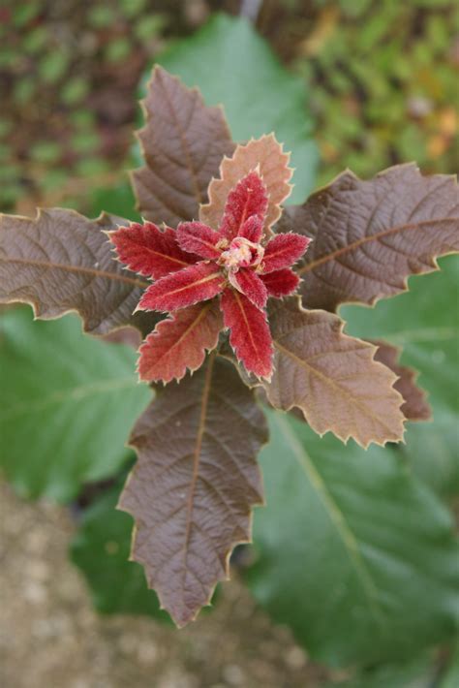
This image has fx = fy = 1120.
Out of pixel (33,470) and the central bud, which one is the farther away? Pixel (33,470)
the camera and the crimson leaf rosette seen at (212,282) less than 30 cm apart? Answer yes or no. No
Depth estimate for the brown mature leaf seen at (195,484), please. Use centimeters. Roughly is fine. Around 49 cm
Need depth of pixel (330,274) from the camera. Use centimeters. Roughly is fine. Around 49 cm
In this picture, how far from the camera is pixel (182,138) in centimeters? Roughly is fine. Around 50 cm
